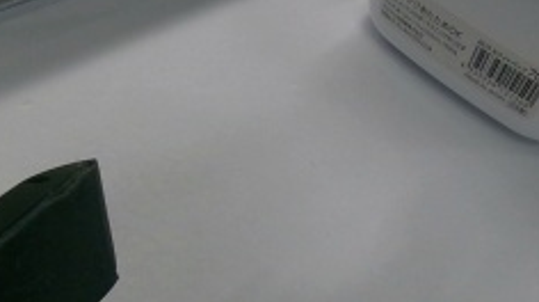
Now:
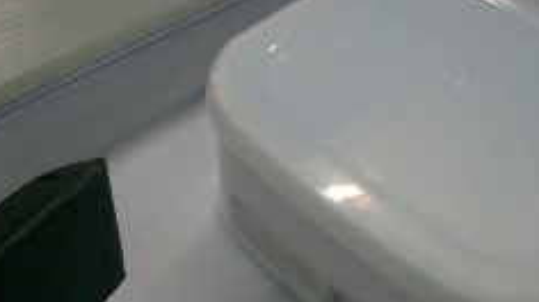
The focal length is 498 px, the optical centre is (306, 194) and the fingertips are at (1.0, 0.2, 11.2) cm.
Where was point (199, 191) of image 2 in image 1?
[348, 7]
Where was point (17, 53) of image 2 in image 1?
out of view
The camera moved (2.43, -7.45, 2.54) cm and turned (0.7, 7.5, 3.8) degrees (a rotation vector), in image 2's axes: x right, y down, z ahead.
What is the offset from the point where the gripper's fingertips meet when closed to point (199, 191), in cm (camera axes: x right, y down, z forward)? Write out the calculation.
Match in image 1: (348, 7)
Lens distortion: small
With the camera's turn undone = (348, 7) rotated by (-0.7, -7.5, -3.8) degrees = (270, 14)
Disparity in y = 14 - 191 = -177 px
Pixels from centre = 14 - 194 = -180 px
Depth = (focal length · move down - pixels from centre · move ahead) / disparity = (498 · (-7.45) - (-180) · 2.54) / (-177) = (-3710.1 - (-457.2)) / (-177) = -3252.9 / (-177) = 18.4 cm
Right of the camera = (x - centre x) · depth / focal length = (199 - 306) · 18.4 / 498 = -4.0 cm
Down from the camera = (y - centre y) · depth / focal length = (191 - 194) · 18.4 / 498 = -0.1 cm
Offset = (right, down, depth) - fingertips = (-4.0, -0.1, 18.4) - (1.0, 0.2, 11.2) = (-5.0, -0.3, 7.2) cm
Is that point where the fingertips would close? no
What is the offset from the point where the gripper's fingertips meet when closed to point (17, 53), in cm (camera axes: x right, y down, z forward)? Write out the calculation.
Match in image 1: out of view, so can't triangulate
Estimated depth ≈ 19.3 cm
Right of the camera = (x - centre x) · depth / focal length = (17 - 306) · 19.3 / 498 = -11.2 cm
Down from the camera = (y - centre y) · depth / focal length = (53 - 194) · 19.3 / 498 = -5.5 cm
Offset = (right, down, depth) - fingertips = (-11.2, -5.5, 19.3) - (1.0, 0.2, 11.2) = (-12.2, -5.7, 8.1) cm
Is that point where the fingertips would close? no
